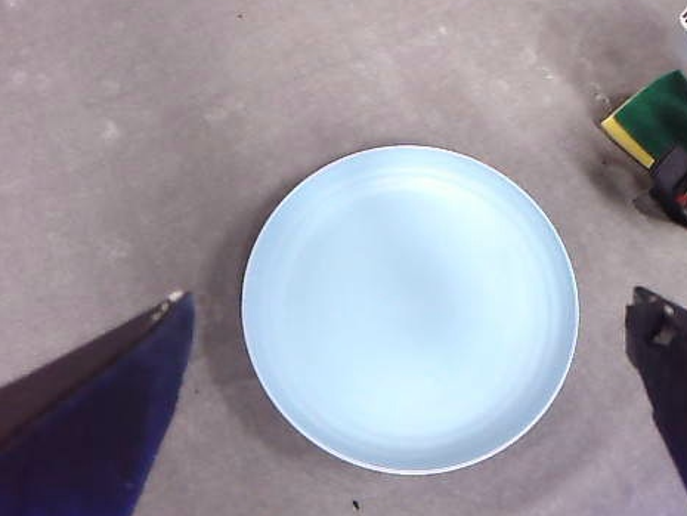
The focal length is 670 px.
Wider than 100 millimeters? I mean the light-blue plate. Answer yes or no. -> yes
How far off is the light-blue plate from whoever took this picture? -> 425 millimeters
